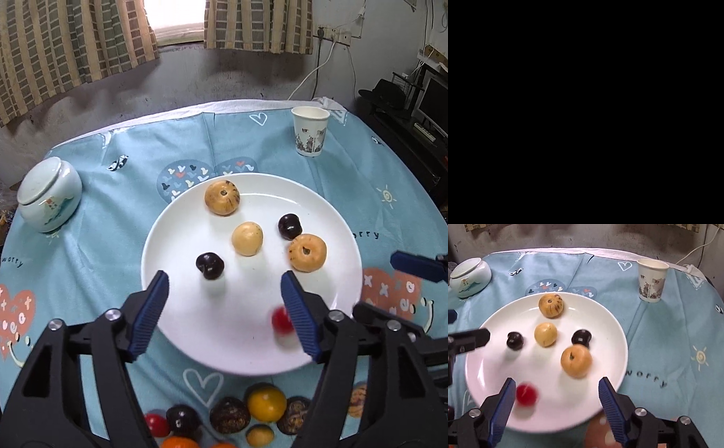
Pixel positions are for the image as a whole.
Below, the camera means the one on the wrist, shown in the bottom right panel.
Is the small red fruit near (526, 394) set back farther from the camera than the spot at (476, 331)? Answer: Yep
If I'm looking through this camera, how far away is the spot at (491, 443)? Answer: 5.3 cm
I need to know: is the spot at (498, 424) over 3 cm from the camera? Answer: Yep
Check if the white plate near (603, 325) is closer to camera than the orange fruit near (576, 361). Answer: Nope
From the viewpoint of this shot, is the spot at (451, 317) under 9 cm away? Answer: Nope
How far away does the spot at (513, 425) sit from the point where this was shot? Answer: 15.3 cm
